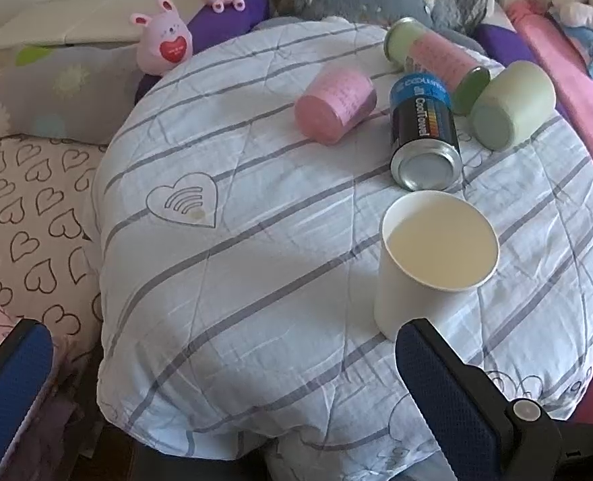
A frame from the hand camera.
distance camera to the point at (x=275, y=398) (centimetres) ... 26.6
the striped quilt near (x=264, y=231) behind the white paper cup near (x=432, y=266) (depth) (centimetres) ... 10.7
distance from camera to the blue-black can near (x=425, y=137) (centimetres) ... 32.6
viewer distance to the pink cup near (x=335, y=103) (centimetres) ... 36.8
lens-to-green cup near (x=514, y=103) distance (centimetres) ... 37.2
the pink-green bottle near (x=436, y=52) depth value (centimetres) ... 42.6
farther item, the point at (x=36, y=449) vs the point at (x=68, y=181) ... point at (x=68, y=181)
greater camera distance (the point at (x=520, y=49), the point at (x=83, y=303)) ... point at (x=520, y=49)
